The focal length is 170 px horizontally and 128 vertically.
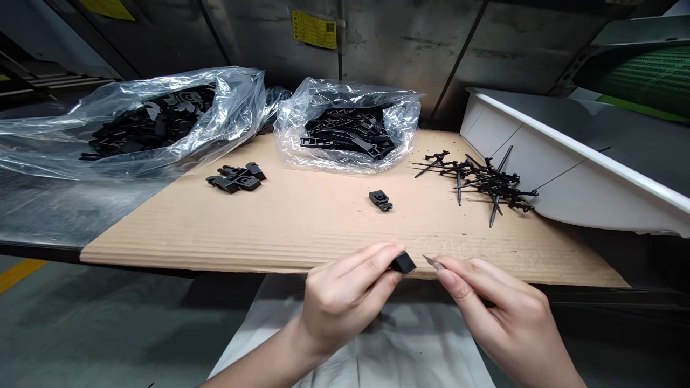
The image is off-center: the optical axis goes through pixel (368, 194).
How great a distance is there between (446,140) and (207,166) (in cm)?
46.7

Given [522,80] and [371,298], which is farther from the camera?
[522,80]

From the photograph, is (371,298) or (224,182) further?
(224,182)

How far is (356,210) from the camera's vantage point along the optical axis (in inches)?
8.89

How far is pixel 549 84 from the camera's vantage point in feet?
1.347

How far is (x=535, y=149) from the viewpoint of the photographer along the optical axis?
9.94 inches

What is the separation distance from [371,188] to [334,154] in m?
0.094

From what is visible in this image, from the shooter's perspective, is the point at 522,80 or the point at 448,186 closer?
the point at 448,186

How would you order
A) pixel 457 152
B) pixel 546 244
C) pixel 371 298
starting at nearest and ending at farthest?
1. pixel 371 298
2. pixel 546 244
3. pixel 457 152

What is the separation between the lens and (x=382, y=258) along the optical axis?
0.134m

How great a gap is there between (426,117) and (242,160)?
49.4 cm

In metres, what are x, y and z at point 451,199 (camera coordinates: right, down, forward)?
(0.125, 0.011, 0.259)

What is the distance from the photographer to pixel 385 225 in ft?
0.691

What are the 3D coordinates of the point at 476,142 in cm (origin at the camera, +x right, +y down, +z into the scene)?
(23.8, -14.8, 37.7)

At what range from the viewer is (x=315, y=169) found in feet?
0.923

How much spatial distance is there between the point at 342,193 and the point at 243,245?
0.134 metres

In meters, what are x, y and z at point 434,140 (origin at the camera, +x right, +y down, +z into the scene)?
(0.155, -0.165, 0.403)

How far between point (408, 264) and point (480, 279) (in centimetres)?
5.2

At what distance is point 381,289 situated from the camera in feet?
0.441

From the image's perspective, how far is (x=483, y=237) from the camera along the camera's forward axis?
21.3 centimetres

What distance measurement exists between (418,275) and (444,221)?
0.309 feet

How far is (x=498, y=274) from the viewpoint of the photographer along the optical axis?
137 mm

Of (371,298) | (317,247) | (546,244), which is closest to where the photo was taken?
(371,298)
